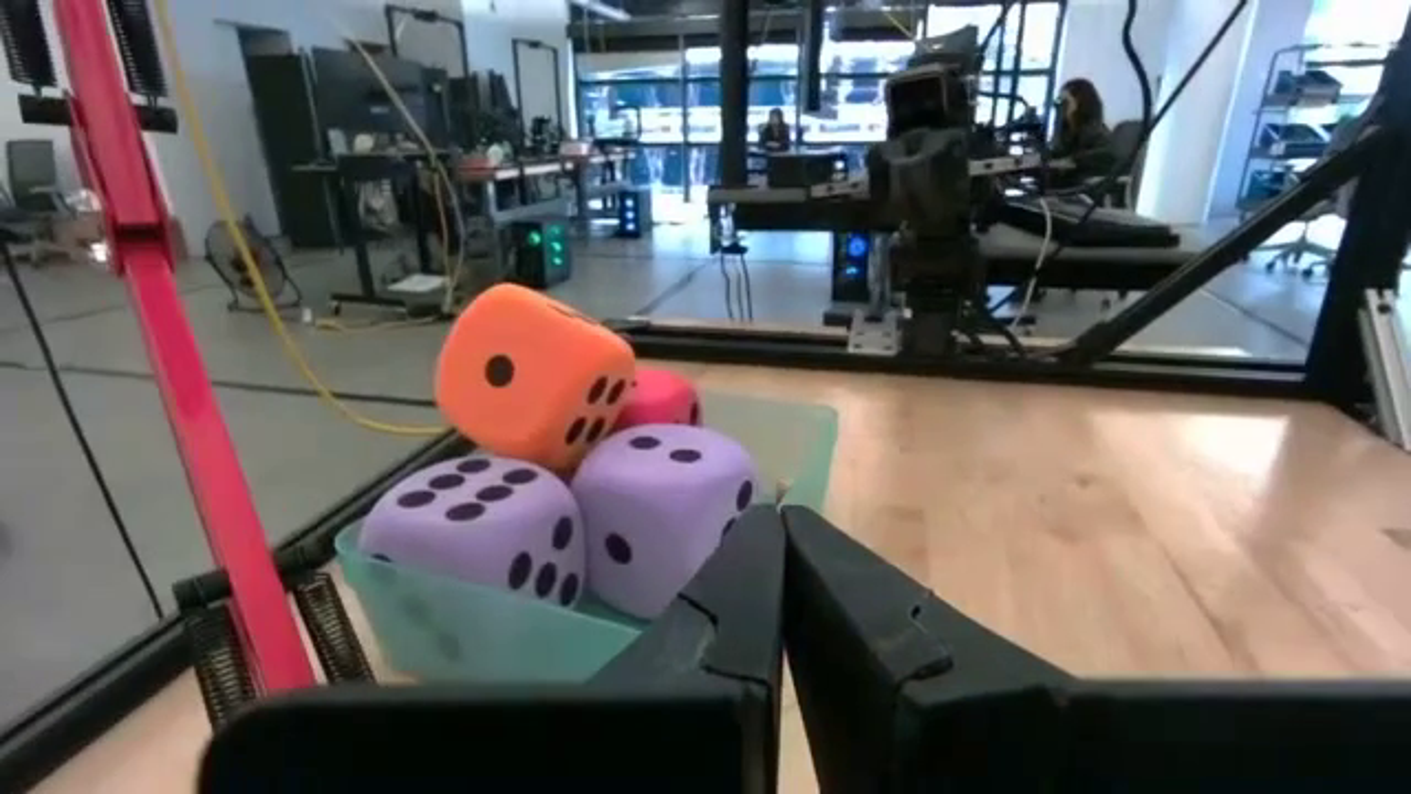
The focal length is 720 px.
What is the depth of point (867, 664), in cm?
6.4
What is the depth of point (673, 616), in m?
0.071
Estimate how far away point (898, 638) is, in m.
0.065
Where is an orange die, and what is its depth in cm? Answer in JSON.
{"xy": [534, 376], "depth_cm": 35.7}
